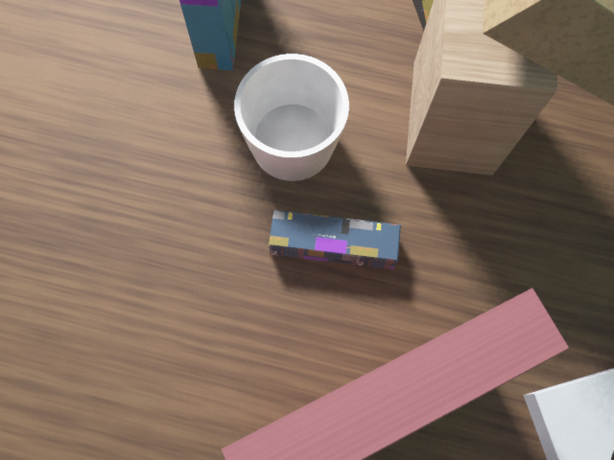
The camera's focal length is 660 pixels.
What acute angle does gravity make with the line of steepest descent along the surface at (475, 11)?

90 deg

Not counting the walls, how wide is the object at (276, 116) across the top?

0.06 m

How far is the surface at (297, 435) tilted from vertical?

90 deg

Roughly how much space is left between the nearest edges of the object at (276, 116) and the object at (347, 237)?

0.02 m

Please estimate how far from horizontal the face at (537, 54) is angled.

90 deg

